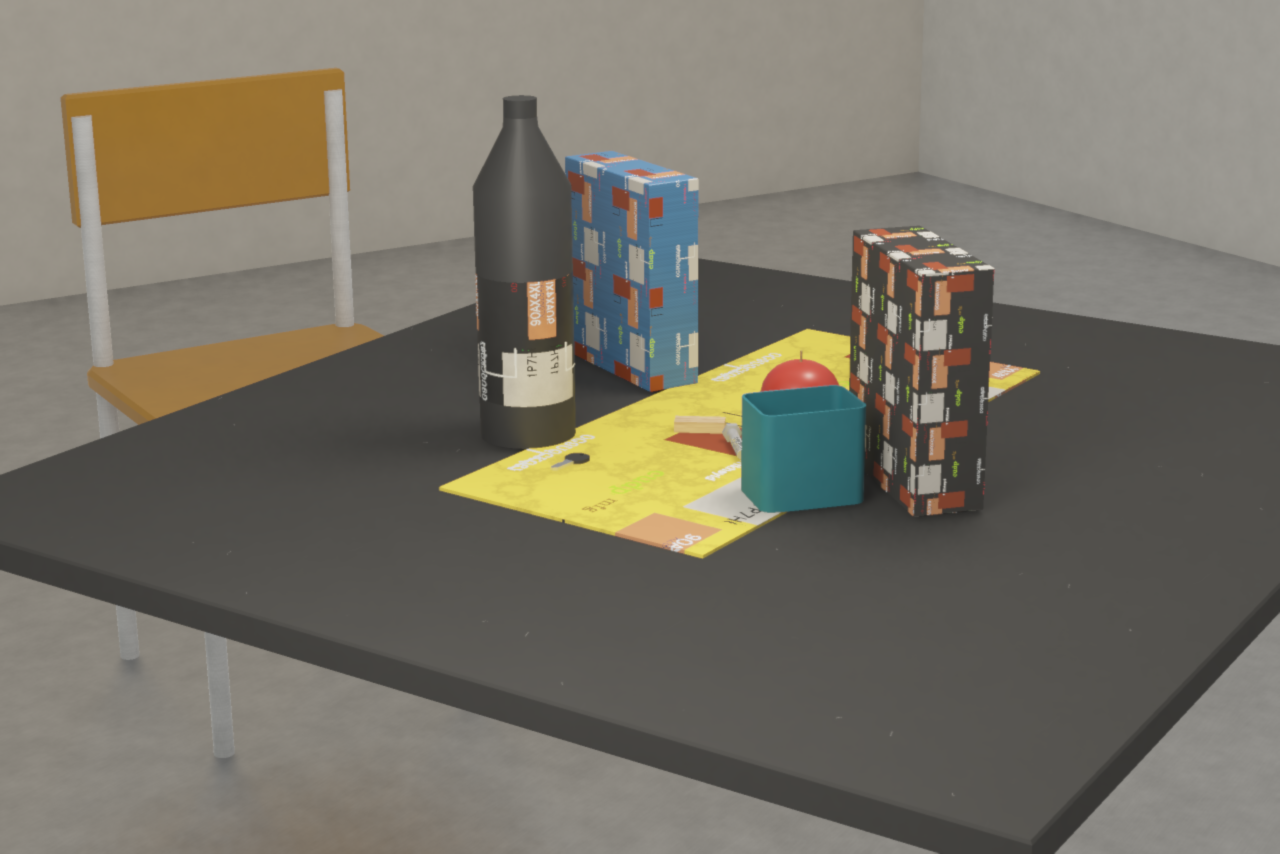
From the key at pixel (572, 460) to the bottle at pixel (524, 287) it is 0.16 m.
The box at pixel (635, 269) lies at roughly 2.07 m from the camera.
Relative to the camera, the block at pixel (699, 424) sits at a depth of 1.96 m.
The range from the camera to point (346, 726) is 2.98 m.
Relative to the camera, the bottle at pixel (524, 287) sits at a depth of 1.88 m.
distance from the block at pixel (699, 424) to point (346, 726) is roughly 1.20 m
The key at pixel (572, 460) sits 1.89 m from the camera.
In camera coordinates, point (761, 430) has a depth of 1.75 m.
